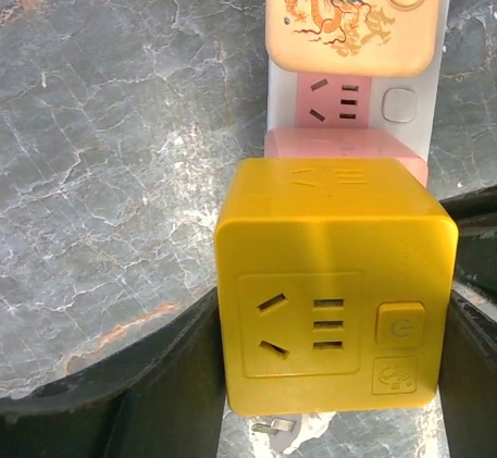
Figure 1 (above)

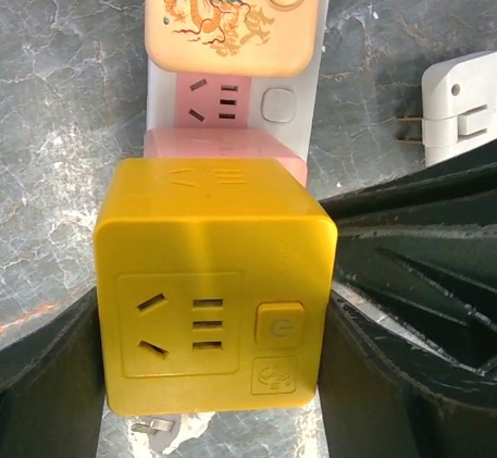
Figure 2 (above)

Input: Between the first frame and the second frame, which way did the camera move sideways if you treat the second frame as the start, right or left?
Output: Left.
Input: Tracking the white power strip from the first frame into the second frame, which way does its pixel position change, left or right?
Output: Left.
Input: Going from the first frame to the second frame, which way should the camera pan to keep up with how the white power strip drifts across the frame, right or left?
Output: Left.
